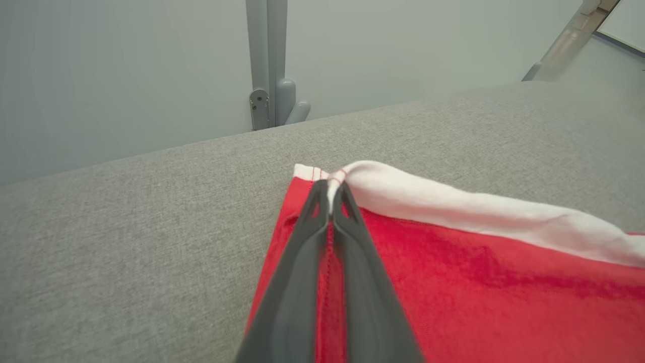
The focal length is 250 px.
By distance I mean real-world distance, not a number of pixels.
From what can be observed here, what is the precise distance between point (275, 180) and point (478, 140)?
0.634 feet

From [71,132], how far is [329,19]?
1.507 ft

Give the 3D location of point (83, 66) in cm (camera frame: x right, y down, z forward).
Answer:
(-32.1, -14.5, 31.6)

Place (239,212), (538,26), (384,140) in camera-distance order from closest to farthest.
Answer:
(239,212) < (384,140) < (538,26)

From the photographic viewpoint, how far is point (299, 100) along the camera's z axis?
21.10 inches

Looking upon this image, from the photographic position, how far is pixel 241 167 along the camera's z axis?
16.4 cm

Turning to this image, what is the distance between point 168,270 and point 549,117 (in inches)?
16.39

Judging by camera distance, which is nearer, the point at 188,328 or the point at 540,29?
the point at 188,328

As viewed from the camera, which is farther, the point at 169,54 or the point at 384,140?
the point at 169,54

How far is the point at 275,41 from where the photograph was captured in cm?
42.4

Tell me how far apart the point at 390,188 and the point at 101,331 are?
141 mm

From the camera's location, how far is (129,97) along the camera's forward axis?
37.0 cm

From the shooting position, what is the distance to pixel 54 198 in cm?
12.9

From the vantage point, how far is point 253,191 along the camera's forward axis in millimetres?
150

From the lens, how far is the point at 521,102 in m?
0.320

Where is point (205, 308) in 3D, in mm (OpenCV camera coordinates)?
(-49, 57, 102)

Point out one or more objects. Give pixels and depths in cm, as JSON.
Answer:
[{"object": "grey post", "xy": [266, 61], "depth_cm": 43.7}]

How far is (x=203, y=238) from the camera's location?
12.3 cm
